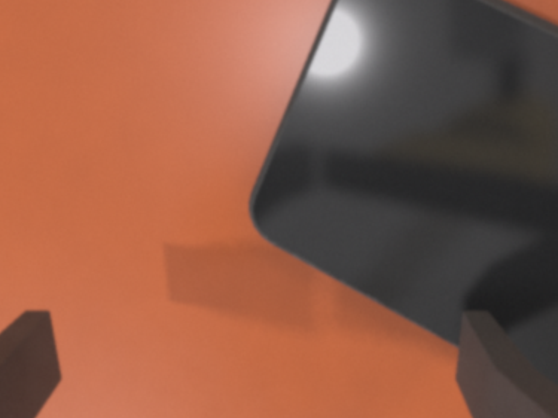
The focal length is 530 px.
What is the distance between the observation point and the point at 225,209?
14.7 cm

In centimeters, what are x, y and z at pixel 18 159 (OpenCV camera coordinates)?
(-8.0, -1.5, 16.6)

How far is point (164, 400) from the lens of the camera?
180 millimetres

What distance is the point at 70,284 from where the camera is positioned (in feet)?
0.579

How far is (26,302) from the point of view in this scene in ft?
0.612

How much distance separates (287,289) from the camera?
149 millimetres

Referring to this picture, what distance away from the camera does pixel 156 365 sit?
0.175 meters

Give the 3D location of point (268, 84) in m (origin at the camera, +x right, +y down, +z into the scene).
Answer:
(-0.003, -0.031, 0.131)

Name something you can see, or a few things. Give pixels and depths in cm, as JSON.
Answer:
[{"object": "phone", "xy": [545, 211], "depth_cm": 11.0}]

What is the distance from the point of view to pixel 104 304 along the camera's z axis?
0.572 feet

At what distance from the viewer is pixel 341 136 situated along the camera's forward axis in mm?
120

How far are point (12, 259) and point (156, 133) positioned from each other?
76 mm

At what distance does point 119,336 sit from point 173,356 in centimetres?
2.0

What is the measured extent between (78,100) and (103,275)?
55mm
